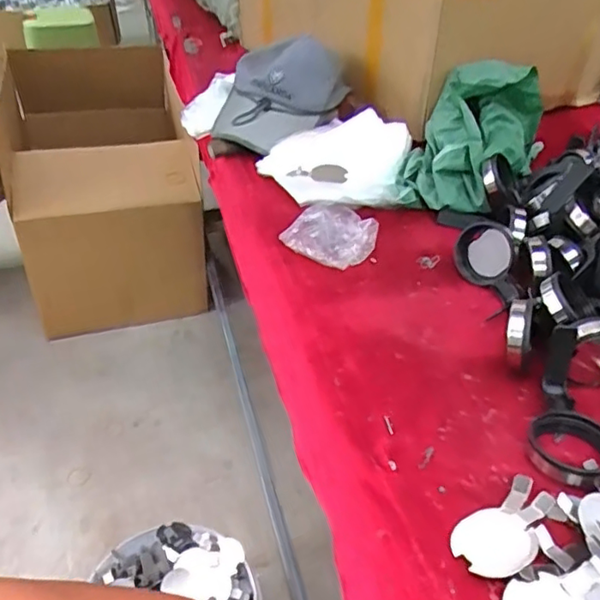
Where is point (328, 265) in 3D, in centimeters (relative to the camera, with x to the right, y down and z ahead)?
(3.4, -4.1, 69.9)

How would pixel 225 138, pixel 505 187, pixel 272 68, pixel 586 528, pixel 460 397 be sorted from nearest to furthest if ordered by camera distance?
pixel 586 528, pixel 460 397, pixel 505 187, pixel 225 138, pixel 272 68

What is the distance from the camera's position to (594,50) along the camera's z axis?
1.151 m

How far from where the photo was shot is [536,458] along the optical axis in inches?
19.89

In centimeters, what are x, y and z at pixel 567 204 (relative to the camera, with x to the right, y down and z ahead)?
(29.6, -10.6, 65.8)

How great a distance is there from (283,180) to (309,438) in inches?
17.30

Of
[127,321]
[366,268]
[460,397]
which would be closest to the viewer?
[460,397]

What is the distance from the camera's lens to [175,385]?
5.377ft

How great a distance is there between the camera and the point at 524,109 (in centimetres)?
88.3

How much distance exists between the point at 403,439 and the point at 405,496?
0.060m

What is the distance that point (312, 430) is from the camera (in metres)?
0.568

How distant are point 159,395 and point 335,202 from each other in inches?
39.29

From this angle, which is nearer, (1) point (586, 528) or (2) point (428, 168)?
(1) point (586, 528)

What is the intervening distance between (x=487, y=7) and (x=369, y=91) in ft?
0.782

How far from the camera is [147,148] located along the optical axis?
1.723 metres

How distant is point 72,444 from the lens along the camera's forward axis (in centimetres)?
144.2

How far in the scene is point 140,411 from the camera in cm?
156.5

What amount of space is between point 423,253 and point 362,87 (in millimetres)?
453

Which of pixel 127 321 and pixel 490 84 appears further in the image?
pixel 127 321

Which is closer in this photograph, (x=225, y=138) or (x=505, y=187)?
(x=505, y=187)

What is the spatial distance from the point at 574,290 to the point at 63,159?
156.0cm

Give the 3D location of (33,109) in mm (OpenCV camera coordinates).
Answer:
(-1037, -741, 2313)

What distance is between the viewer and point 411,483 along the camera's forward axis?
47.7cm
